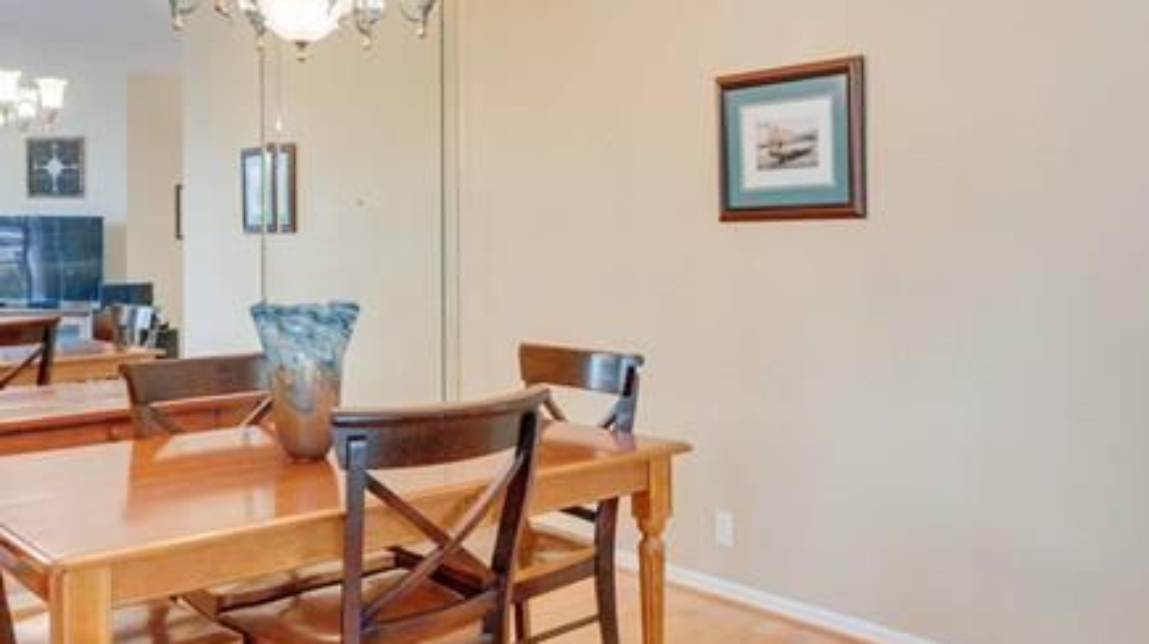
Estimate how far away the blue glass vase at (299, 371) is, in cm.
245.3
